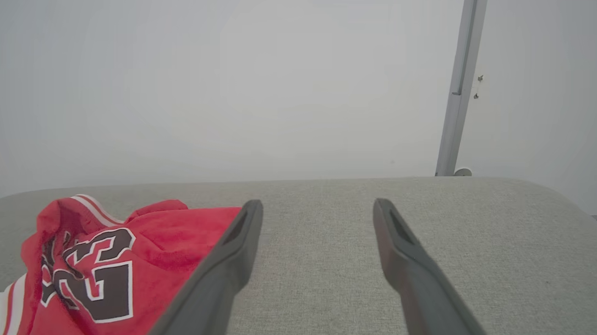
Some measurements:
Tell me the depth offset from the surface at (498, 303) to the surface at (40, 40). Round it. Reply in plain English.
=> My estimate is 0.32 m.
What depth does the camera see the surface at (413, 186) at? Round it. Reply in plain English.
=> That's 0.42 m.
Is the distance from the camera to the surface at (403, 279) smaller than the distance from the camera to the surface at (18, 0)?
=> yes
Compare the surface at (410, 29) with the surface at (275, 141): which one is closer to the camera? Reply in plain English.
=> Looks like the surface at (410, 29).
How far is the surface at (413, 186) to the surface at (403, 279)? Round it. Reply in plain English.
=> Close to 0.38 m.
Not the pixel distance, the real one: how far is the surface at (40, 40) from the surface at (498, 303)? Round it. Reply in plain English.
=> I get 0.87 m.
